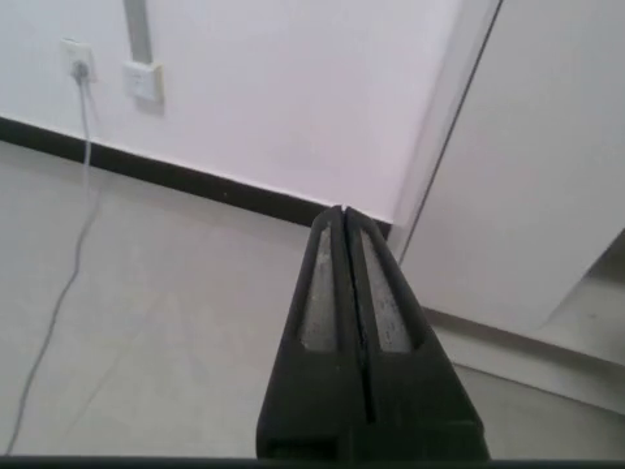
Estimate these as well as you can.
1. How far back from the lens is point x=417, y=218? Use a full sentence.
The camera sees point x=417, y=218 at a depth of 55.2 centimeters.
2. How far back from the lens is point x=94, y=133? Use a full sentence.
The camera sees point x=94, y=133 at a depth of 92.1 centimeters.
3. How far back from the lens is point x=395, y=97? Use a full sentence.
The camera sees point x=395, y=97 at a depth of 71.8 centimeters.
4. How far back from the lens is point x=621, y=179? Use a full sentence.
The camera sees point x=621, y=179 at a depth of 45.9 centimeters.
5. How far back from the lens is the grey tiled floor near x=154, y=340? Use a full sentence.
The camera sees the grey tiled floor near x=154, y=340 at a depth of 71.5 centimeters.
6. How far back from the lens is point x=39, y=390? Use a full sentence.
The camera sees point x=39, y=390 at a depth of 64.7 centimeters.
